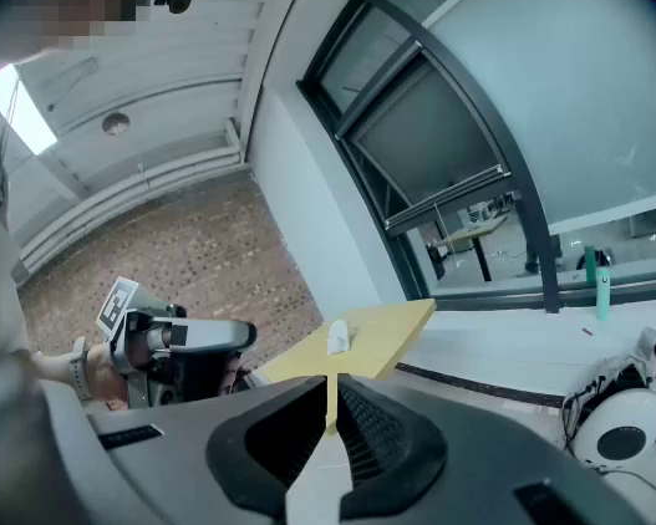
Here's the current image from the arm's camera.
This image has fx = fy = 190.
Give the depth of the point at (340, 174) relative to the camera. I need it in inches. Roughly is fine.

54 inches

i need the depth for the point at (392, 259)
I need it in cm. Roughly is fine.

140 centimeters

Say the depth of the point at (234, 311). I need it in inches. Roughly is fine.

76 inches

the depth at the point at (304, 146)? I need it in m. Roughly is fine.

1.30 meters

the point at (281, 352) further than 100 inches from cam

no

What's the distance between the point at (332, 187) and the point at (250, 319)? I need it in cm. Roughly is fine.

162 centimeters

